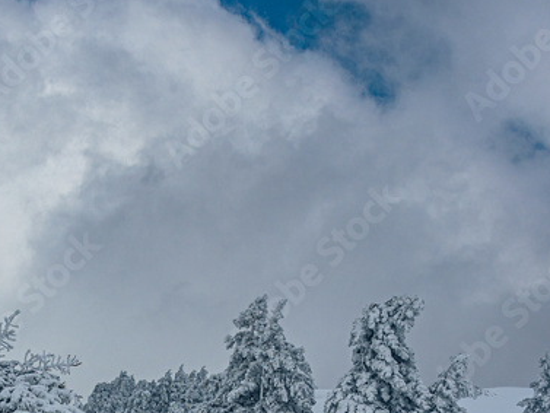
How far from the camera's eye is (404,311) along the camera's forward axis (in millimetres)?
27210

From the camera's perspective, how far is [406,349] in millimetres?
26948

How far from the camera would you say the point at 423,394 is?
2692 centimetres

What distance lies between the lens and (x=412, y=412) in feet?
87.7

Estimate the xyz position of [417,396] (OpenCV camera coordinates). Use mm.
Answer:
(5550, 7517, 26723)

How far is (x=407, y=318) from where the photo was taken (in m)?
27.2

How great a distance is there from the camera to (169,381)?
6182 cm

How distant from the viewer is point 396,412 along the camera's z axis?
87.9 feet

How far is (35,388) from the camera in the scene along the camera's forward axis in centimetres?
1556

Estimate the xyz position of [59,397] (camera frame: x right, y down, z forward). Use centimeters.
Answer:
(-556, 489, 1598)

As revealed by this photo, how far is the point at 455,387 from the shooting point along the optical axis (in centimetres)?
2777
